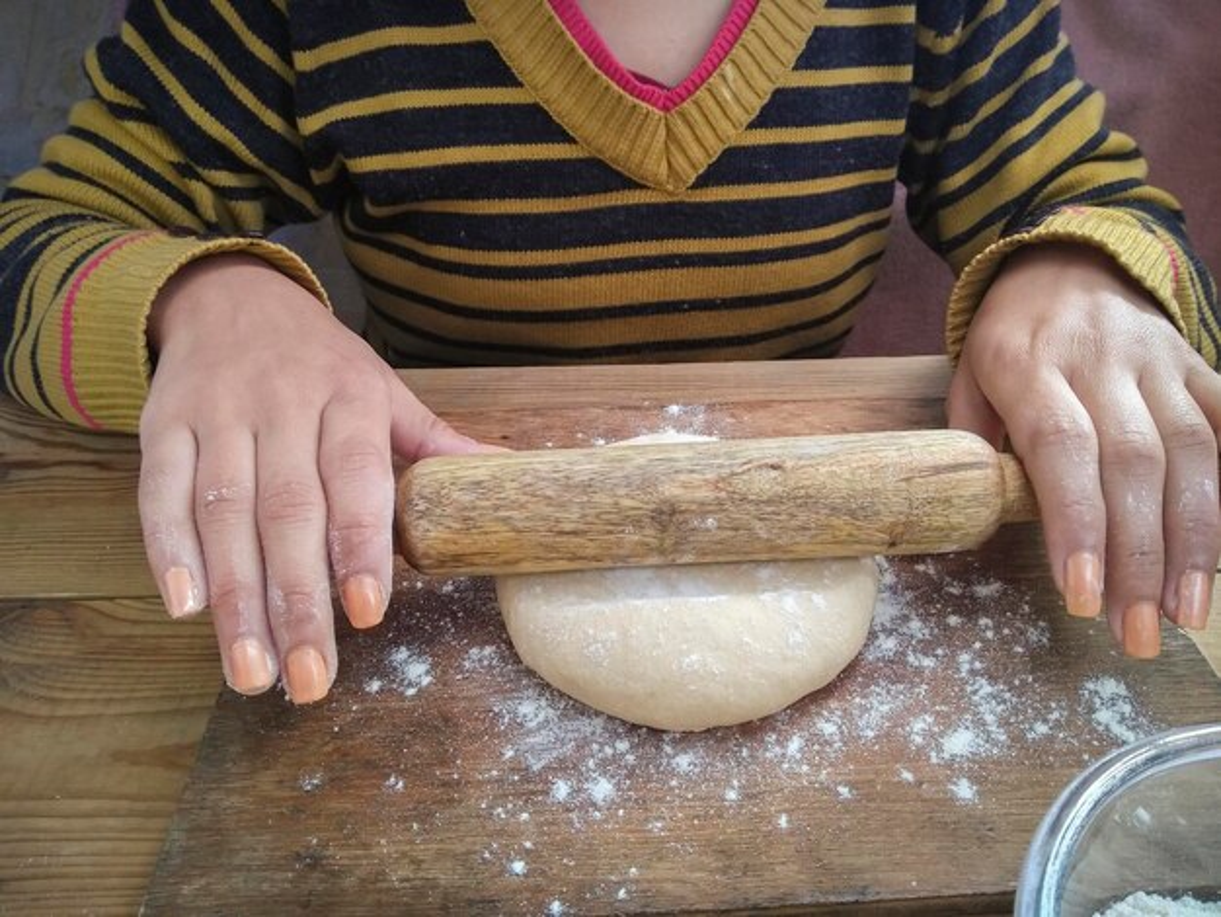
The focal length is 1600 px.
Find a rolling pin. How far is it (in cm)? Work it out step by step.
Pixel: (707, 500)
Opposite edges: (396, 518), (1028, 488)
Apparent span = √((1028 − 396)² + (518 − 488)²) = 633 px
Real span ≈ 24.0 cm
Distance = focal length × real span / apparent span = 1600 × 24.0 / 633 = 60.7 cm
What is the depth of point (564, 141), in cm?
73.2
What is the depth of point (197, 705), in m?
0.64
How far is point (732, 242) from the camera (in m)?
0.77
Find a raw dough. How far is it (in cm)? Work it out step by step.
Pixel: (691, 635)
Opposite edges: (515, 642), (866, 627)
Apparent span = √((866 − 515)² + (642 − 627)²) = 351 px
Real span ≈ 13.5 cm
Distance = focal length × real span / apparent span = 1600 × 13.5 / 351 = 61.5 cm
